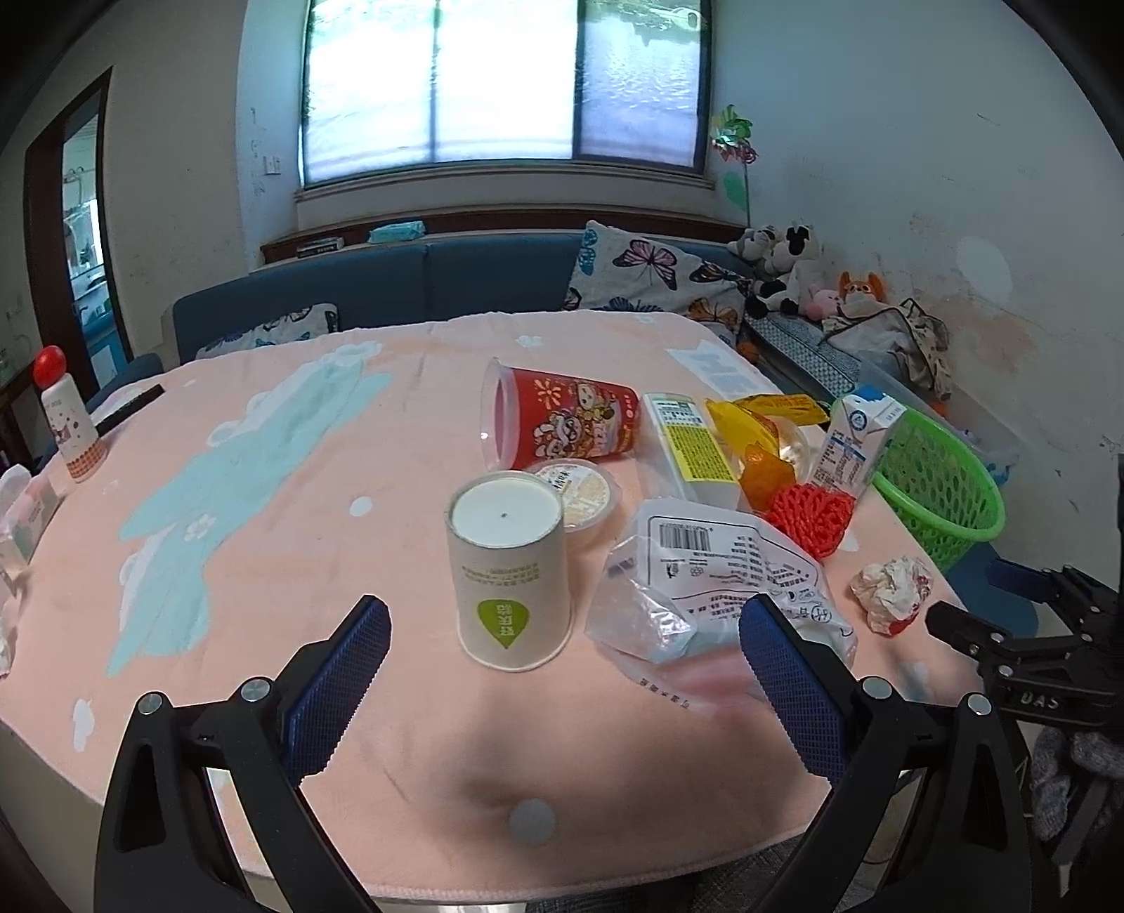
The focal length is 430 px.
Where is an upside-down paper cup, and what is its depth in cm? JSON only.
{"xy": [506, 569], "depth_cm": 17.5}
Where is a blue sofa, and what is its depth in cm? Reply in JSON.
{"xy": [449, 281], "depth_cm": 123.5}
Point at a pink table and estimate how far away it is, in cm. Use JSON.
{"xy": [295, 520], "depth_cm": 28.8}
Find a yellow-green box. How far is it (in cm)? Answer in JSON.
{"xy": [692, 442], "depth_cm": 25.6}
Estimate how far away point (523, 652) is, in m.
0.203
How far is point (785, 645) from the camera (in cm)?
8.3
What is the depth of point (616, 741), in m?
0.179
